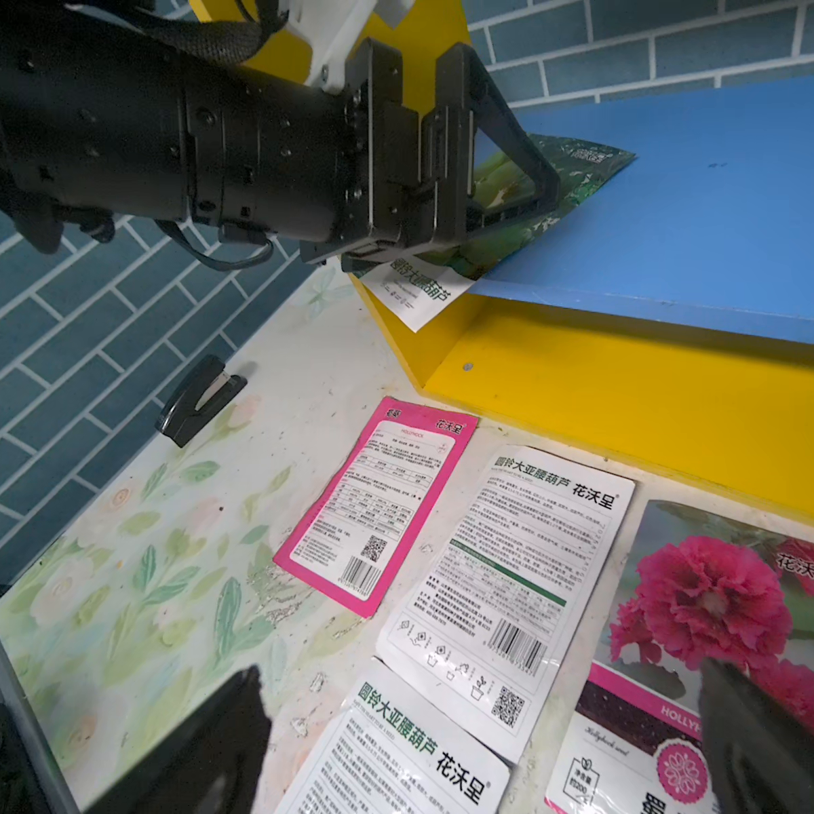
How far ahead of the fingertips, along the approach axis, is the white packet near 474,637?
14.0 cm
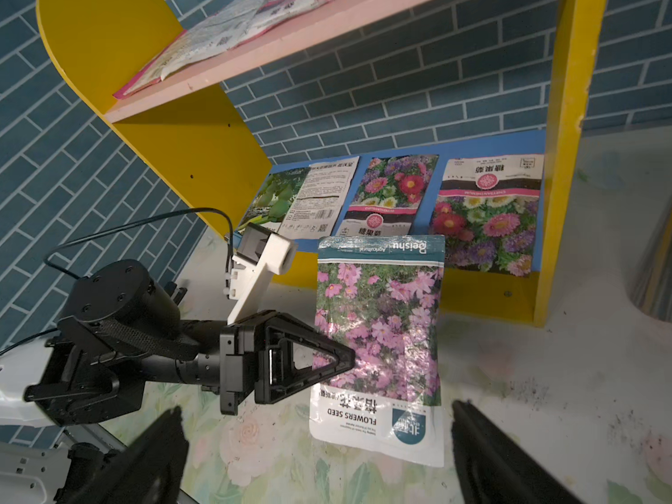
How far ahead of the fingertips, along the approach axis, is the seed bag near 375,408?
10.8 cm
